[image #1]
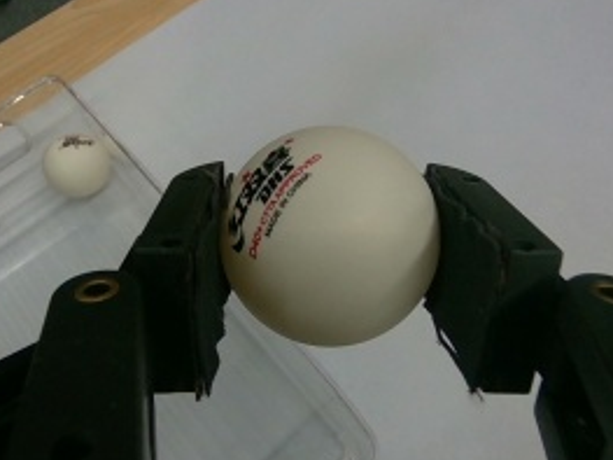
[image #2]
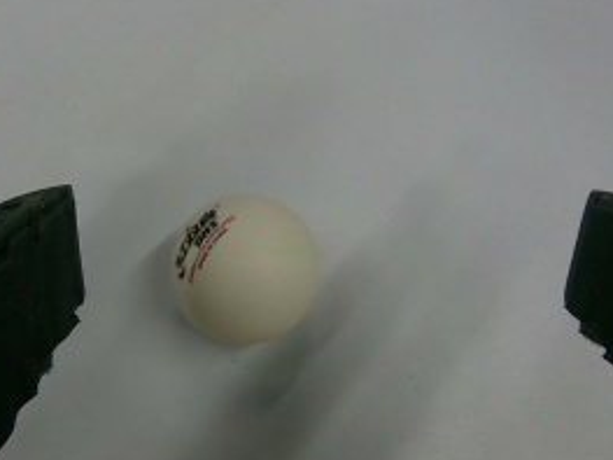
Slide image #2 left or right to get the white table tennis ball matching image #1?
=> left
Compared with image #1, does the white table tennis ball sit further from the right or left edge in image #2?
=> left
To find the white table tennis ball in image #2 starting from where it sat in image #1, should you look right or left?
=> right
